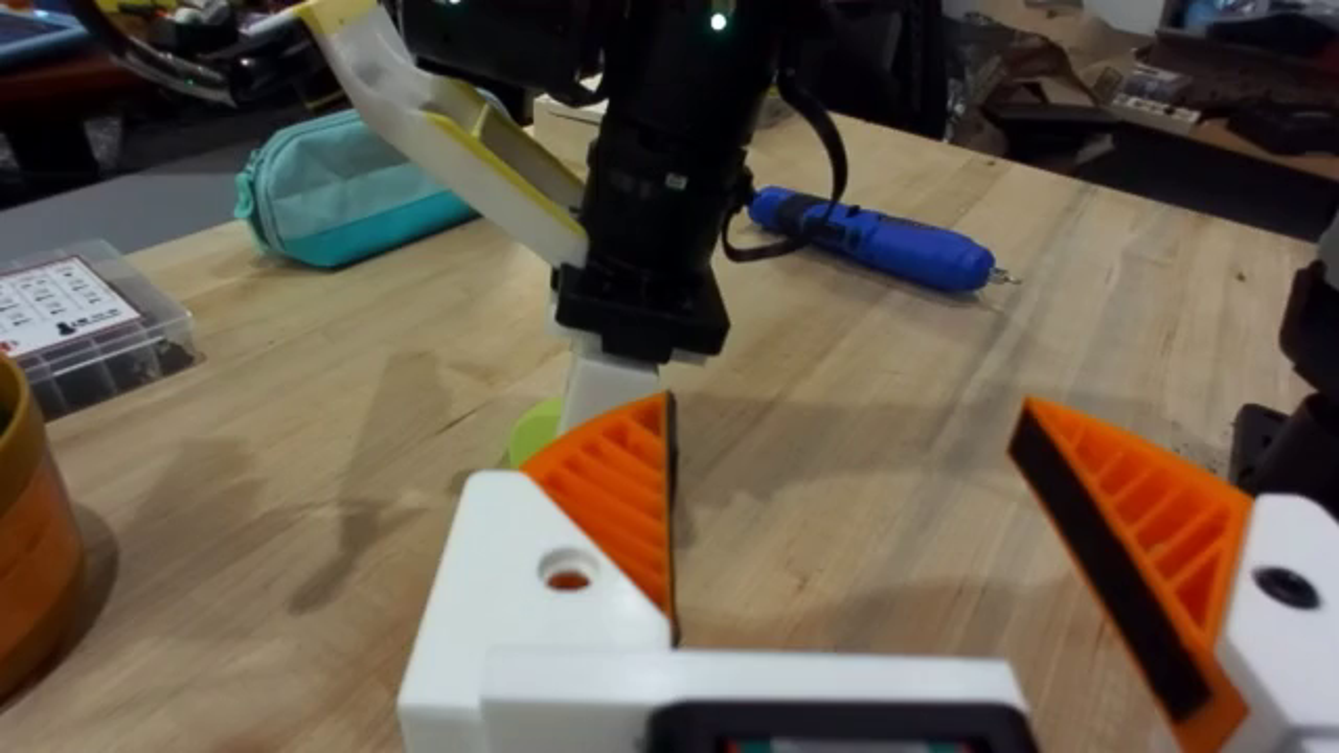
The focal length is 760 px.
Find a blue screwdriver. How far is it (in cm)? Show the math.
Pixel: (869, 235)
Opposite edges: (863, 267), (877, 212)
Span in pixels = sqrt((877 - 863)^2 + (267 - 212)^2) = 57 px
Physical span: about 4.5 cm
Depth = focal length * physical span / span in pixels = 760 * 4.5 / 57 = 60.0 cm
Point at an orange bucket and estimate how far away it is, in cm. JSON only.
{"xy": [32, 546], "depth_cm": 27.5}
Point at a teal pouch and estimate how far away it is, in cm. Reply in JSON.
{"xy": [346, 176], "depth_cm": 54.6}
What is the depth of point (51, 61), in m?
1.147
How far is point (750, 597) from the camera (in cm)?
35.1
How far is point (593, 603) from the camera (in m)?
0.104
